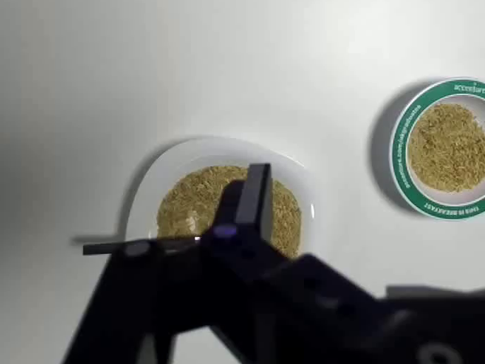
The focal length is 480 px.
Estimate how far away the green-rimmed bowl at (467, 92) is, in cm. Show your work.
Actual size: about 16.3 cm
Opposite edges: (457, 78), (457, 219)
Size in pixels = 219 - 78 = 141 px
Depth = focal length * actual size / size in pixels = 480 * 16.3 / 141 = 55.5 cm
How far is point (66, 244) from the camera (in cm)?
53.8
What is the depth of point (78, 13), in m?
0.510
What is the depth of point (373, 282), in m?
0.605
